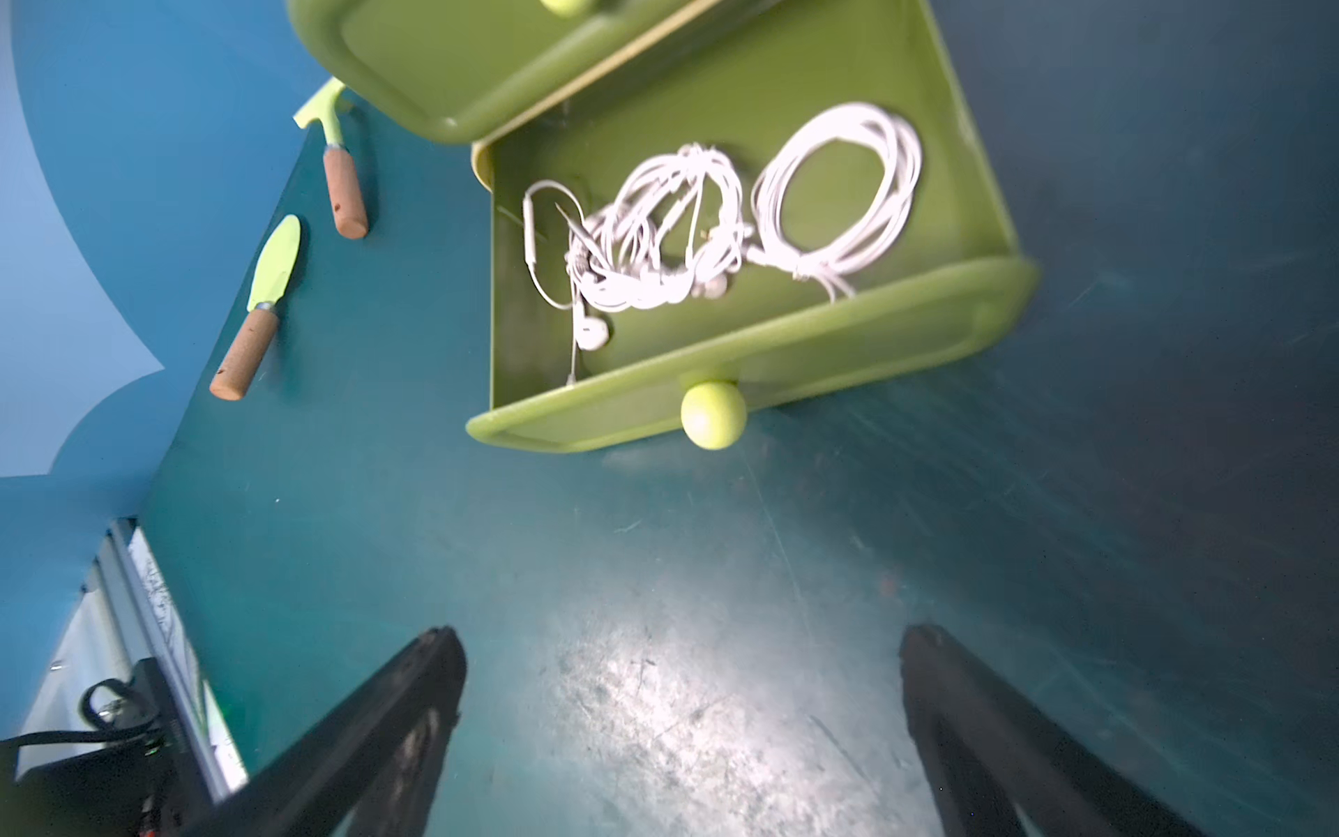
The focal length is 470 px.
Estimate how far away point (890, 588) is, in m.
0.165
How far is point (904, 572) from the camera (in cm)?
16.4
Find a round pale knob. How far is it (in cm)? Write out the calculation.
Location: (713, 411)
Endpoints: (681, 415), (746, 415)
Size in pixels = 746 - 681 = 65 px
Real size ≈ 2.3 cm
Distance from the camera = focal length * real size / size in pixels = 470 * 2.3 / 65 = 16.6 cm
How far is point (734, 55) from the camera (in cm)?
23.7
